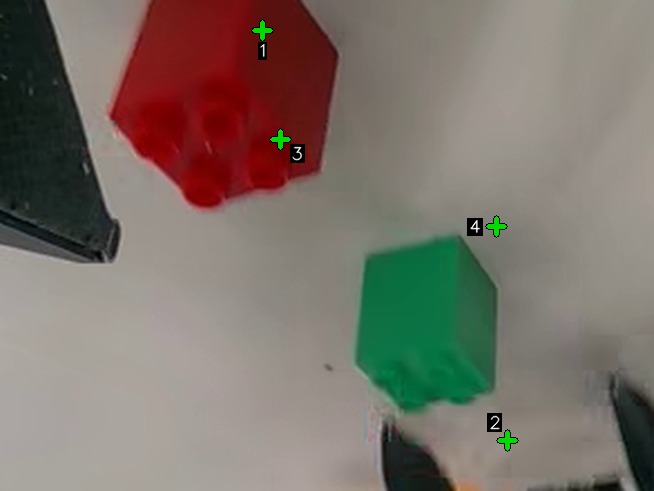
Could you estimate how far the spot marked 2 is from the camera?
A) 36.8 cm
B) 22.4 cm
A) 36.8 cm
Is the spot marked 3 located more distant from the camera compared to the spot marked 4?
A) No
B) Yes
A) No
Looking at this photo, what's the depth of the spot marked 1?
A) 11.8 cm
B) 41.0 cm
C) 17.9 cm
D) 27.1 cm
C) 17.9 cm
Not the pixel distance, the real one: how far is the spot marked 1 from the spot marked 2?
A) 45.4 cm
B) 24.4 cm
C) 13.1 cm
B) 24.4 cm
